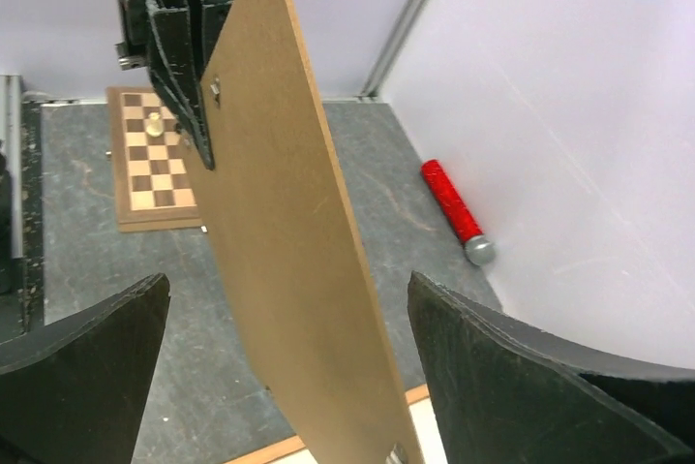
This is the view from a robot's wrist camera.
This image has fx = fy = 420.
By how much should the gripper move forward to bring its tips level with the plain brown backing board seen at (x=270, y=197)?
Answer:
About 68 millimeters.
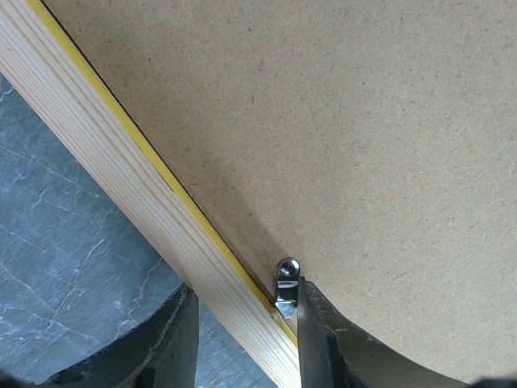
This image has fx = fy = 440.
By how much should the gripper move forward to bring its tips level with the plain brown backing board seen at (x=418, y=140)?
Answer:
About 26 millimeters.
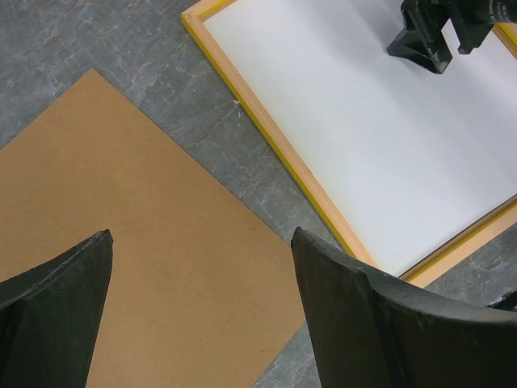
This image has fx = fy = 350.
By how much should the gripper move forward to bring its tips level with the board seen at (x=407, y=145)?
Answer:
About 240 millimeters.
